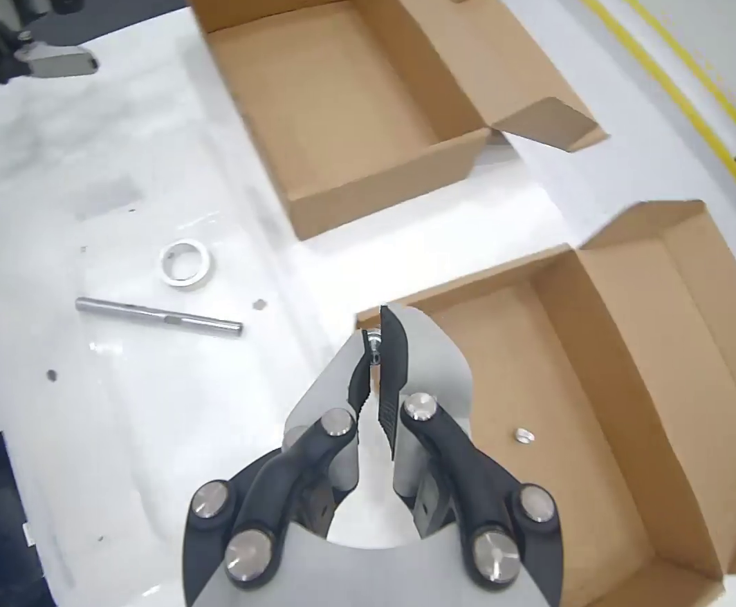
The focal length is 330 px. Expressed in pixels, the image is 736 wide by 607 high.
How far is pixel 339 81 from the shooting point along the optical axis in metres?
0.409

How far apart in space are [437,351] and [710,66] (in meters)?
2.025

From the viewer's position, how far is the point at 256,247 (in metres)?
0.347

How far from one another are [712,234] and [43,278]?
733 mm

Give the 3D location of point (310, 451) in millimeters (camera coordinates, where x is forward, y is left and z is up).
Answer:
(77, 14, -35)

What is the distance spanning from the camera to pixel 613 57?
1.397m

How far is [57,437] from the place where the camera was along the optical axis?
0.285 meters

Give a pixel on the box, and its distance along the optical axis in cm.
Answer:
(610, 433), 30.6 cm

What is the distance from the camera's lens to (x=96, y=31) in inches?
25.33

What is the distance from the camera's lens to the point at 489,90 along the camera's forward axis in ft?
1.142

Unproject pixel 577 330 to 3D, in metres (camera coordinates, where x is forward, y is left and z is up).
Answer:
(0.316, -0.207, -0.029)

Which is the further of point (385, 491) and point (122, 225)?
point (122, 225)

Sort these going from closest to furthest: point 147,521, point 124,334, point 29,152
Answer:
point 147,521 < point 124,334 < point 29,152

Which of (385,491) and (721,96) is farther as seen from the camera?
(721,96)

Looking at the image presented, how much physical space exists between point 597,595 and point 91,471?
1.538 feet

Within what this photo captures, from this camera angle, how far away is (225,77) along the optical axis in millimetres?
352

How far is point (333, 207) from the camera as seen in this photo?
1.055ft

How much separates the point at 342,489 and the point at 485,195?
0.378 metres
